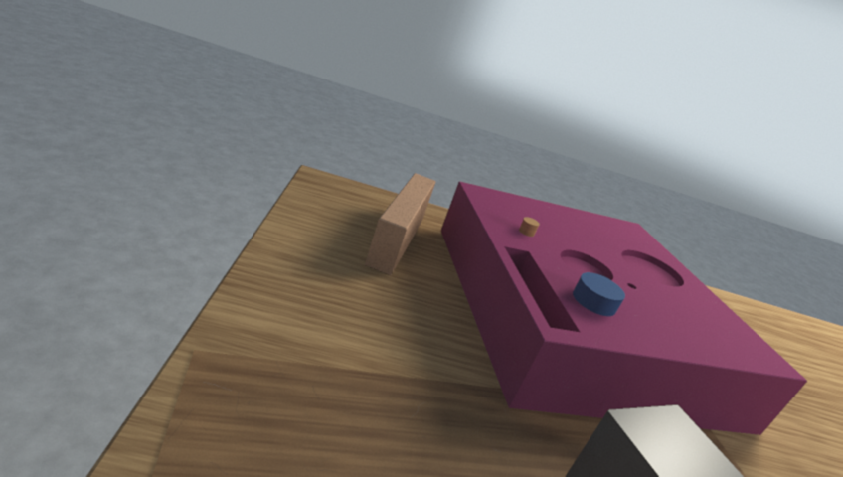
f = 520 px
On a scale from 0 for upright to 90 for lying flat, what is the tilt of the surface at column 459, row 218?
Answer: 0 deg.
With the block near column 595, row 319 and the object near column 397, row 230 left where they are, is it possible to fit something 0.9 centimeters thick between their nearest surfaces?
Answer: Yes.
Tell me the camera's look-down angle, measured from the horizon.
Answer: 26 deg.
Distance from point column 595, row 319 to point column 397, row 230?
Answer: 13.1 centimeters.
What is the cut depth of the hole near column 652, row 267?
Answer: 0.5 centimeters.
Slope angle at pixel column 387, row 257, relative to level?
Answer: 90 deg.
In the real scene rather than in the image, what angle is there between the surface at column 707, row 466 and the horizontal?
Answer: 0 deg.
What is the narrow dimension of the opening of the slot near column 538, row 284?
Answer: 1.8 centimeters.
